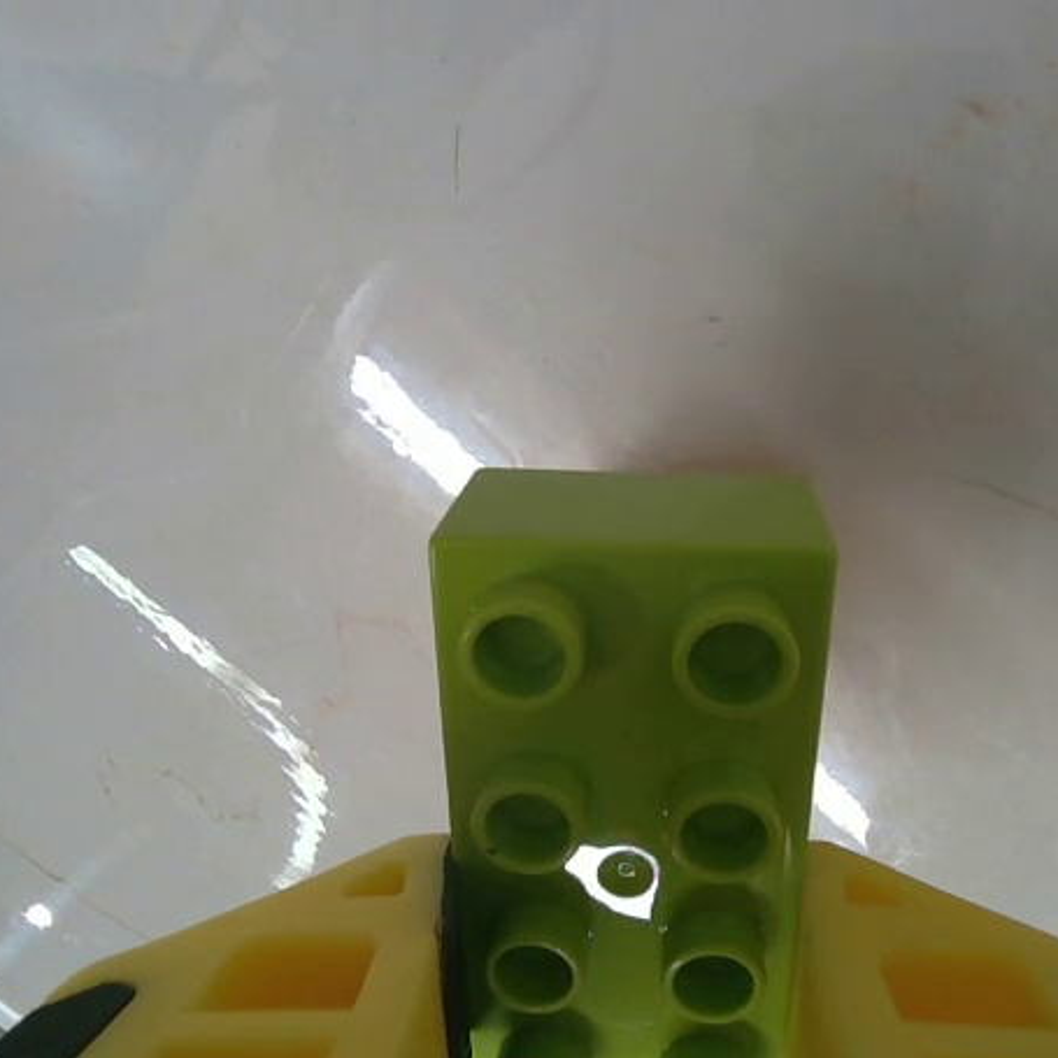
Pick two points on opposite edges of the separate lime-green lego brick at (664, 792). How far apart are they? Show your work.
Actual span ~ 3.1 cm
Edges: (449, 792), (810, 792)
Span in the image = 810 - 449 = 361 px
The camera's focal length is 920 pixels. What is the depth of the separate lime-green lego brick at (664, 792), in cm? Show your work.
Distance from the camera = focal length * actual span / span in the image = 920 * 3.1 / 361 = 7.9 cm
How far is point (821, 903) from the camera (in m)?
0.077
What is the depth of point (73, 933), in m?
0.210
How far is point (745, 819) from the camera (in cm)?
8.0
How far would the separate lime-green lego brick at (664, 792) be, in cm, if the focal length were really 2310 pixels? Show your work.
Distance from the camera = focal length * actual span / span in the image = 2310 * 3.1 / 361 = 19.8 cm
